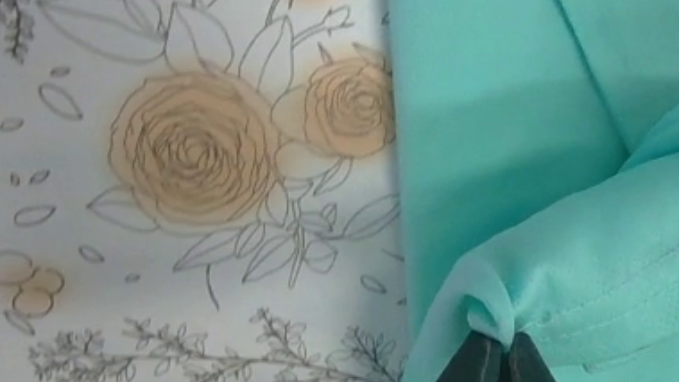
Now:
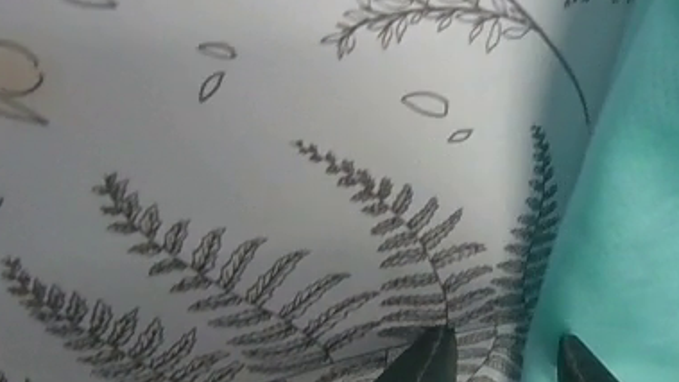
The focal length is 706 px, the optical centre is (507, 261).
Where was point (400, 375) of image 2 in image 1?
on the gripper
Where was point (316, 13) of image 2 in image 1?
out of view
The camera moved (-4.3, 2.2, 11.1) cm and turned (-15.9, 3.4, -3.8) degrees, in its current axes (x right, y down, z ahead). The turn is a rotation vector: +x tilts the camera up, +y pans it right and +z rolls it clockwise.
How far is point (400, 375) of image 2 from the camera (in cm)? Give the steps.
In image 1: it moves with the camera, so can't triangulate
Estimated depth ≈ 11.2 cm
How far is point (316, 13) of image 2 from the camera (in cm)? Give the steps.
In image 1: out of view, so can't triangulate
Estimated depth ≈ 10.2 cm
